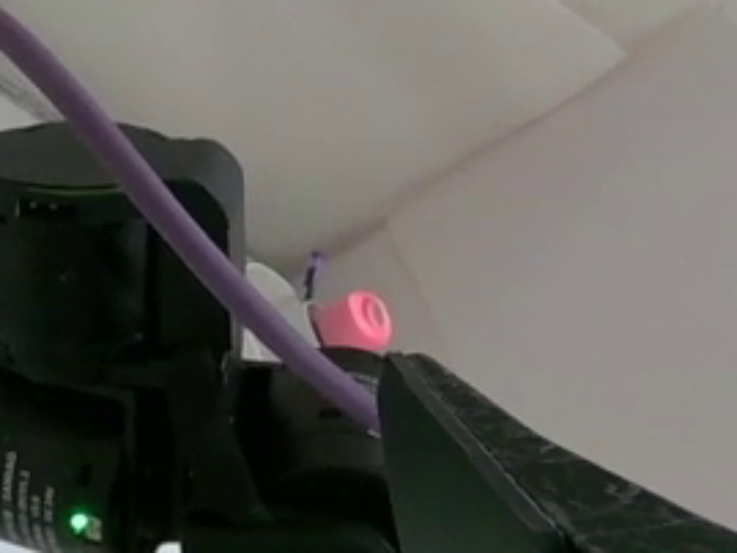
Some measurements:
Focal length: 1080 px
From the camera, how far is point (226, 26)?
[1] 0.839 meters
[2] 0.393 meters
[1]
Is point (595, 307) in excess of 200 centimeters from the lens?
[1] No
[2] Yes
[1]
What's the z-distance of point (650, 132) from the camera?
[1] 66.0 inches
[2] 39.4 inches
[2]
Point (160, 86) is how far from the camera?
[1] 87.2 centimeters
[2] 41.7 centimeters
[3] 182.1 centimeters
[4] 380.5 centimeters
[1]
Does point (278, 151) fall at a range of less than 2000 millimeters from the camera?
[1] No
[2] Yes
[2]
